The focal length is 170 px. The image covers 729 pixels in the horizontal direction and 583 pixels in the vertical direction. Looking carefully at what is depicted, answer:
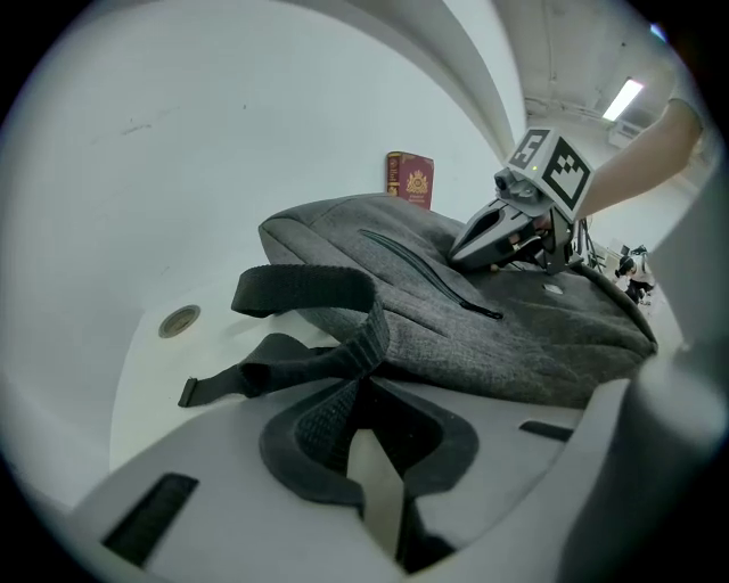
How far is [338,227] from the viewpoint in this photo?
0.174m

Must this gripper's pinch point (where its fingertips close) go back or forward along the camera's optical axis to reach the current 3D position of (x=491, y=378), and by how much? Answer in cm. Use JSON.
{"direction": "back", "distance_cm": 4.4}

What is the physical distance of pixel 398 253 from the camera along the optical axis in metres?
0.161

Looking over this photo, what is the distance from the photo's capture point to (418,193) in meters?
0.459

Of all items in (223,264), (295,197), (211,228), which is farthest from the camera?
(295,197)

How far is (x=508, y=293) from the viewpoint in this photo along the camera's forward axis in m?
0.153

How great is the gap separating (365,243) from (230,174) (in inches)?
10.06

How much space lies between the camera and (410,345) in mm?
93

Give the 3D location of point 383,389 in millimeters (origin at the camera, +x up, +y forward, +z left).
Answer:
(-53, 85, -11)

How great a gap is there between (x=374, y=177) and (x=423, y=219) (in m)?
0.269

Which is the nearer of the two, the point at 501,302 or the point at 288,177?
the point at 501,302

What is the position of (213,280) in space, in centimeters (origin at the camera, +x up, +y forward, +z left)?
(1.9, 24.2, 25.9)

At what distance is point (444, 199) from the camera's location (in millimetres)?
698

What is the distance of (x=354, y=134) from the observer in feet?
1.007

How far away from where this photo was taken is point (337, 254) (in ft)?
0.502

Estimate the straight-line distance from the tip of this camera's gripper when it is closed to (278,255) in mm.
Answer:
134

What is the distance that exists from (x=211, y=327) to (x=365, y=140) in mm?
471

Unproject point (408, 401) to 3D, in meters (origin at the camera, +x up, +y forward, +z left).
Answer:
(-0.051, 0.070, -0.021)

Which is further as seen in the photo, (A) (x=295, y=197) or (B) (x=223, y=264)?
(A) (x=295, y=197)

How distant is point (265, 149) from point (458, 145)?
2.815 ft

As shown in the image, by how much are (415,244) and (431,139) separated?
60.3cm

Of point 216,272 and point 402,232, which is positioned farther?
point 216,272

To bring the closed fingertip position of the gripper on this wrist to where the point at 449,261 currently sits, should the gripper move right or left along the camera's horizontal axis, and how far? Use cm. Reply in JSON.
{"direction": "right", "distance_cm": 9.8}

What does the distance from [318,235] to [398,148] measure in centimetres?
44.7

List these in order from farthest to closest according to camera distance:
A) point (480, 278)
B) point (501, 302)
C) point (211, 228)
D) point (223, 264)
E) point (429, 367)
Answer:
point (223, 264), point (211, 228), point (480, 278), point (501, 302), point (429, 367)

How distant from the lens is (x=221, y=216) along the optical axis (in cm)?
21.9

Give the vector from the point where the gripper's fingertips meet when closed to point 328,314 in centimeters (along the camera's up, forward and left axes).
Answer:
(3.6, 1.4, 3.4)
